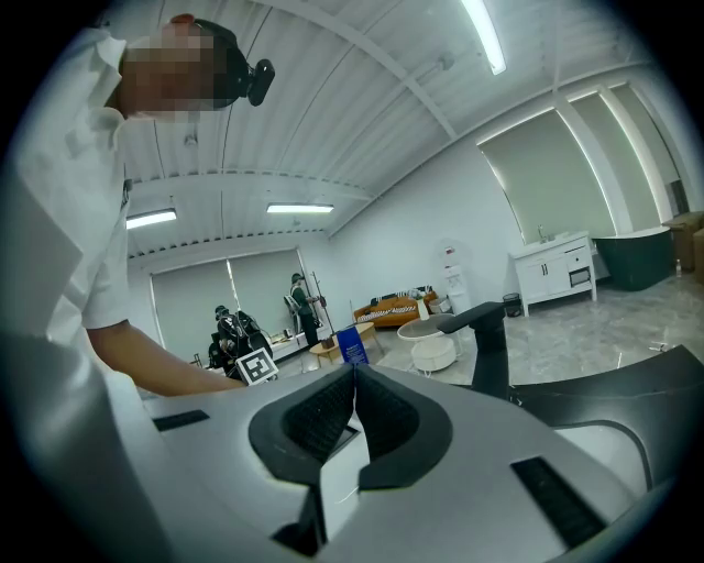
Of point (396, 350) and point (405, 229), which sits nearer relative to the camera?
point (396, 350)

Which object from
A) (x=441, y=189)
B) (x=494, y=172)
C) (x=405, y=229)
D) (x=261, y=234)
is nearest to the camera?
(x=494, y=172)

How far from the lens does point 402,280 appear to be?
343.5 centimetres

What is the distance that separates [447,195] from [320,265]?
3491mm

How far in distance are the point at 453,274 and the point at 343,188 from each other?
241.7 centimetres

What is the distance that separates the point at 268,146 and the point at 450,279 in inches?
120.33

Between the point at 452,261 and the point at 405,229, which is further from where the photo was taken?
the point at 405,229

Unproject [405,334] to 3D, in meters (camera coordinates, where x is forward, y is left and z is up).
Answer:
(1.666, -0.533, -0.553)

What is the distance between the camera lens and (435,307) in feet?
7.905

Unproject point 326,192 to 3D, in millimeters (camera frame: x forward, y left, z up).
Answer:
(2621, 489, 1535)

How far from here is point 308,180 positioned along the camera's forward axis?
2.374 m

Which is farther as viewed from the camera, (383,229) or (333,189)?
(383,229)

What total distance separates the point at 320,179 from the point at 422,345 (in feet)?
9.362

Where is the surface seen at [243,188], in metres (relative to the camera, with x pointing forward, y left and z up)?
(1.824, 1.501, 1.272)

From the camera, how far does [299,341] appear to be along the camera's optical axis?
3689 mm

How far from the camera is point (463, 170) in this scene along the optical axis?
209.2 cm

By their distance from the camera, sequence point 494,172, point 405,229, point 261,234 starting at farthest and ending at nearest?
point 261,234, point 405,229, point 494,172

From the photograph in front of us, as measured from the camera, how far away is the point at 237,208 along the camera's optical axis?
2.351m

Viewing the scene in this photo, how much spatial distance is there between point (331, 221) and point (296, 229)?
0.972 meters

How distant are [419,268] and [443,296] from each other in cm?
69.1

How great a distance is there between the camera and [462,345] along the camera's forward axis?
5.466 feet

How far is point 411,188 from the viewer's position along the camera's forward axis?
281.6cm

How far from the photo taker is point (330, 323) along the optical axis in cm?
408.3
